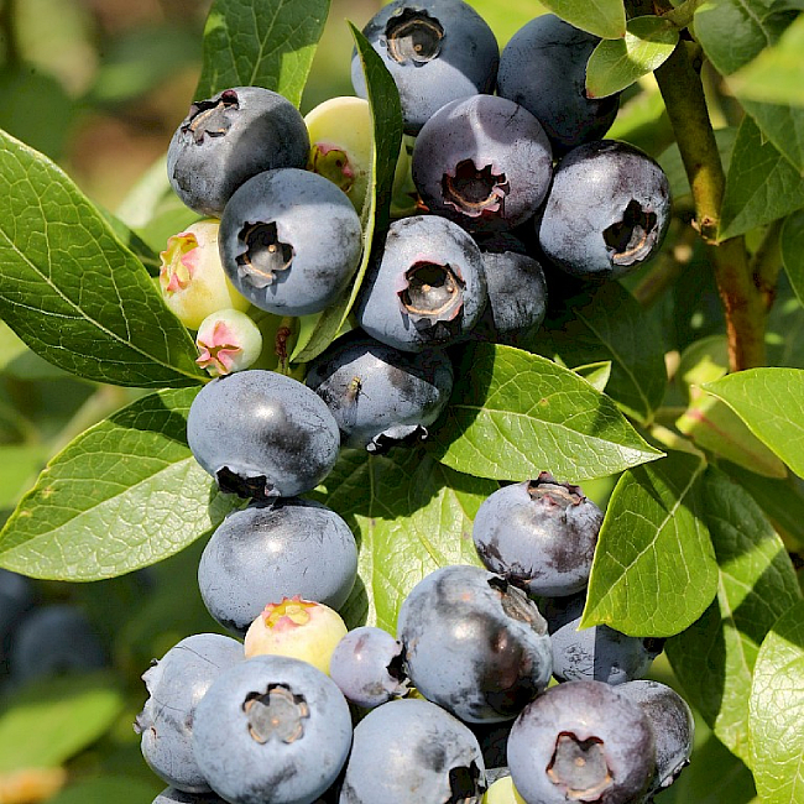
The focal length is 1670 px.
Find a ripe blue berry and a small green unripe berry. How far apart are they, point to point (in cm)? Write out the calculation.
Ripe blue berry: pixel (474, 643), depth ≈ 15.8 cm
Small green unripe berry: pixel (197, 276), depth ≈ 17.6 cm
Offset across the image ≈ 4.6 cm
Depth offset = 17.6 - 15.8 = 1.8 cm
Distance = √(offset across the image² + depth offset²) = √(4.6² + 1.8²) = 4.9 cm
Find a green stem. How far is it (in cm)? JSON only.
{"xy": [708, 208], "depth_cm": 18.8}
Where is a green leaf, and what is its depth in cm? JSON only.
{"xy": [375, 193], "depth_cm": 16.6}
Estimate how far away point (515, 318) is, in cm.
17.9
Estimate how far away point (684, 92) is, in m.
0.184
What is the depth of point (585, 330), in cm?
19.8
